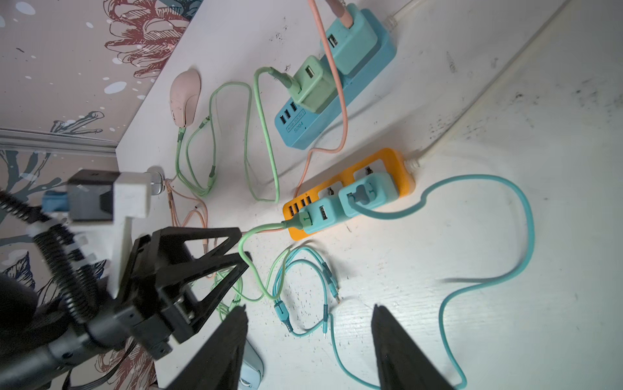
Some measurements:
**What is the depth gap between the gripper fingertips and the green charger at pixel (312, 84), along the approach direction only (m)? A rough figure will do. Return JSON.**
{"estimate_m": 0.17}

